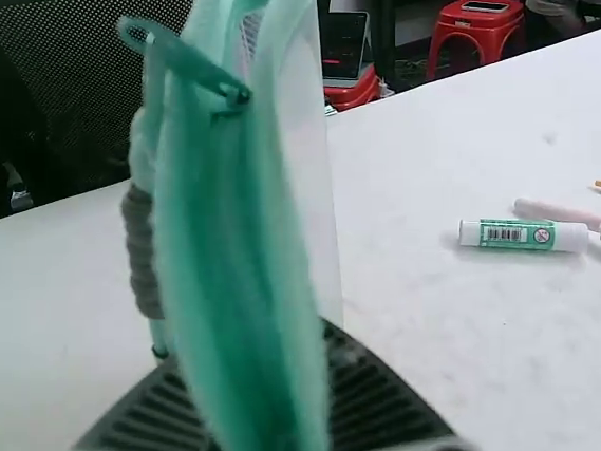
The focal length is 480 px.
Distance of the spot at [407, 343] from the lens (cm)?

I'd estimate 28.1 centimeters.

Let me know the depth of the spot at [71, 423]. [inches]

Approximately 10.7 inches.

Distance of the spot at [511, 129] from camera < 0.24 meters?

No.

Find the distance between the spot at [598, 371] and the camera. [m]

Approximately 0.249 meters.

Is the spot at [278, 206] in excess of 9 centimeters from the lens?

Yes.

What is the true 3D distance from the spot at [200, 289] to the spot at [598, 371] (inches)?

They're about 9.0 inches apart.

